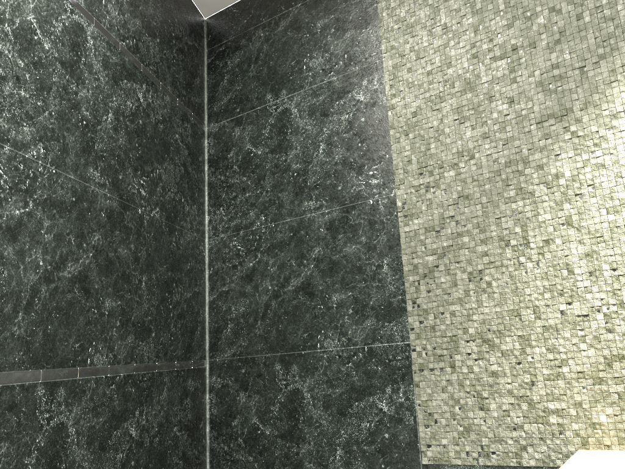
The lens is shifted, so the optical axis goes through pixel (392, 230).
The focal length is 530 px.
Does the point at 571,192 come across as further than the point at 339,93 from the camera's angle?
No

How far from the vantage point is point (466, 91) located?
1.91m

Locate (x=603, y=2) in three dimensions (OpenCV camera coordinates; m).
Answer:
(0.68, -0.73, 1.71)

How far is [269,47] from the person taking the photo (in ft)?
8.14

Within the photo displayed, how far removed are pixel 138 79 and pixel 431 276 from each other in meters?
1.33

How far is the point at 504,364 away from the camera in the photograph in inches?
66.8

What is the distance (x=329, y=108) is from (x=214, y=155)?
697 millimetres

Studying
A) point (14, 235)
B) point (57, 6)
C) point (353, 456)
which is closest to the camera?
point (14, 235)

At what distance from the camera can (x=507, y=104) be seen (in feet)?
5.99

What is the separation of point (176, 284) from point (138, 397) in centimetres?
50

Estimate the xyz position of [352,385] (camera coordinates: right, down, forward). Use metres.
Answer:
(-0.15, 0.58, 1.98)

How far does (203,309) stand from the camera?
240 centimetres

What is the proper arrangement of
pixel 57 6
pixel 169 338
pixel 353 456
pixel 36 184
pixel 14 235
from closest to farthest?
pixel 14 235 → pixel 36 184 → pixel 57 6 → pixel 353 456 → pixel 169 338

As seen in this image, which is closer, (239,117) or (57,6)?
(57,6)

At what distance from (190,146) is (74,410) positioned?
1.29 metres

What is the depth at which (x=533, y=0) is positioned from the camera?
6.01ft

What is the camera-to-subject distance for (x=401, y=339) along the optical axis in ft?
6.24

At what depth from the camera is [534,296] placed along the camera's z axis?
1681mm

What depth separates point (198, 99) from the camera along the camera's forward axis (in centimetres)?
258

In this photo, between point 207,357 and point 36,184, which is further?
point 207,357

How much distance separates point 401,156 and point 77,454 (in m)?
1.39

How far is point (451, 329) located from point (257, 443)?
38.9 inches

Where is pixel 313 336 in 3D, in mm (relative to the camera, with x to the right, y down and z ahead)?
(-313, 417, 2104)
